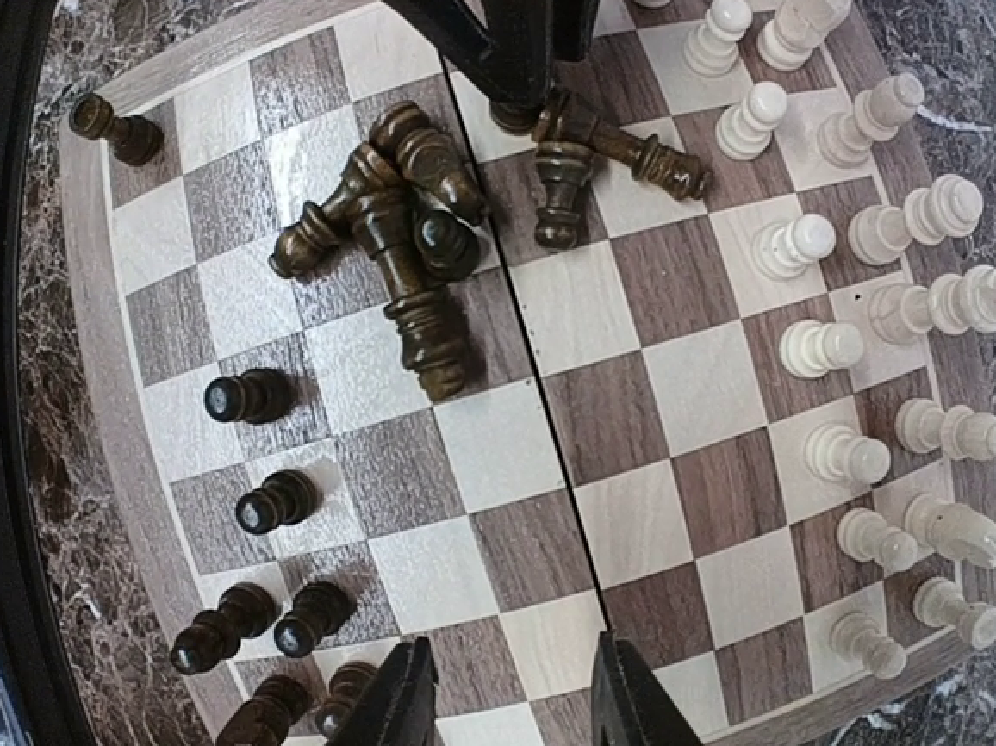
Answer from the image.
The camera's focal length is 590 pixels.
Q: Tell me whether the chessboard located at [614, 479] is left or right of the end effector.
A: right
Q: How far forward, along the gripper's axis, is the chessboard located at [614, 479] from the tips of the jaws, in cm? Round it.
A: 7
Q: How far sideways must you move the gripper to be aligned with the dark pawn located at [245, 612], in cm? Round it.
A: 8 to the left
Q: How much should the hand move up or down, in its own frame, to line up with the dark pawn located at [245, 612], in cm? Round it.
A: 4 down
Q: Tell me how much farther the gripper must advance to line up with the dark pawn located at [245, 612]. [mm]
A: 41
